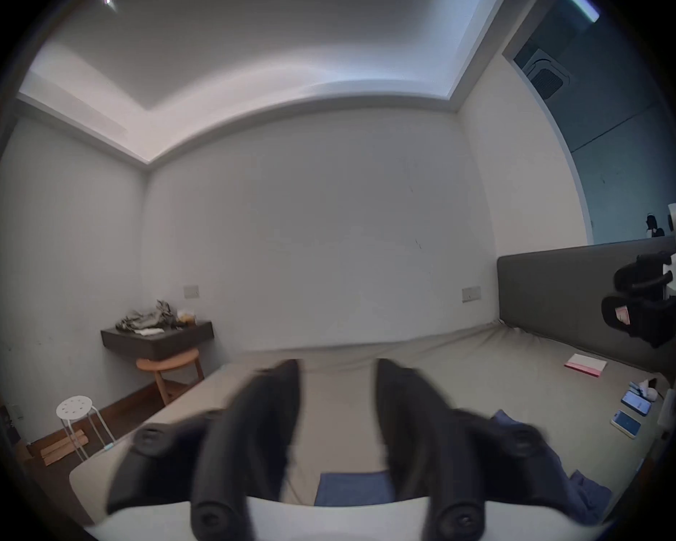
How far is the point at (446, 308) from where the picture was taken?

52.2in

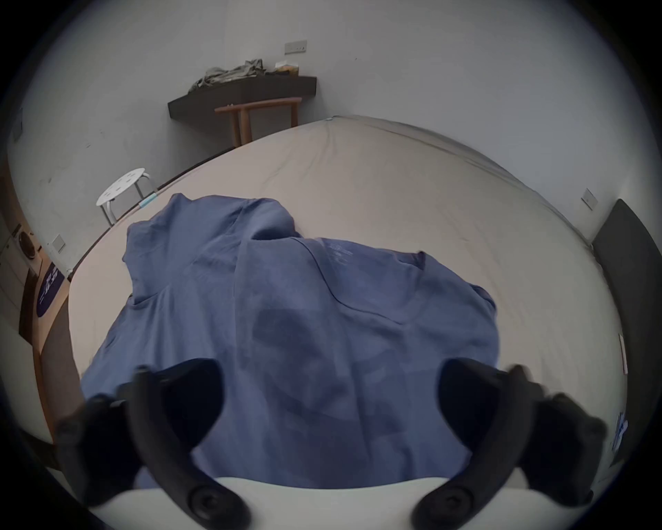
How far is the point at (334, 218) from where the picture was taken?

11.0in

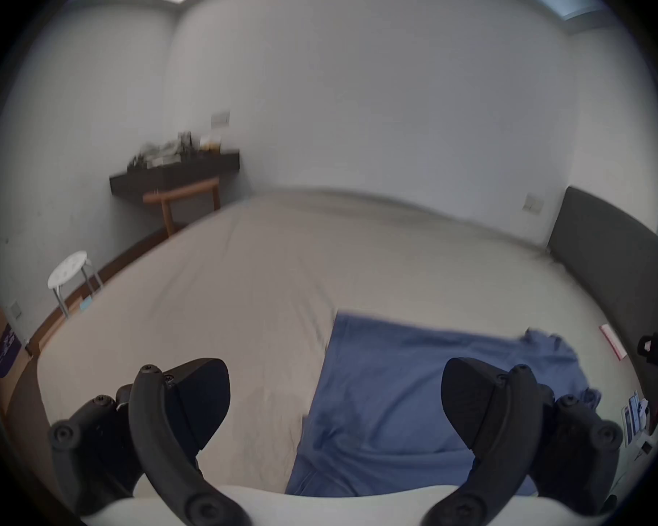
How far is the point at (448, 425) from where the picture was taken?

8.4in

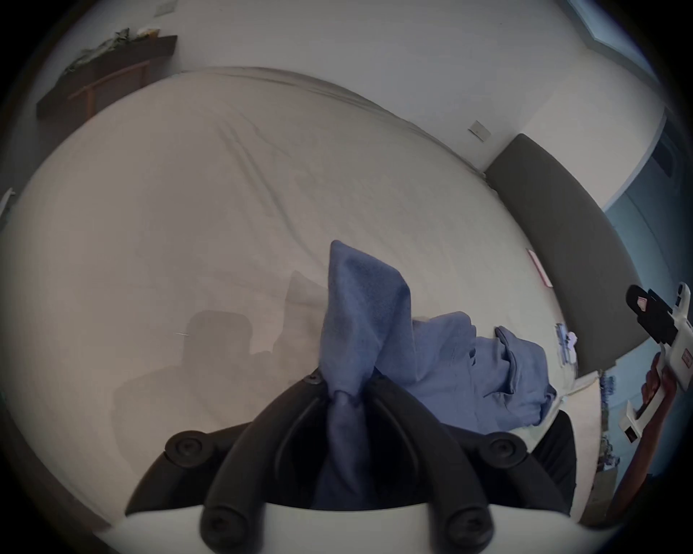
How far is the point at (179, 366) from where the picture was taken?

4.1in

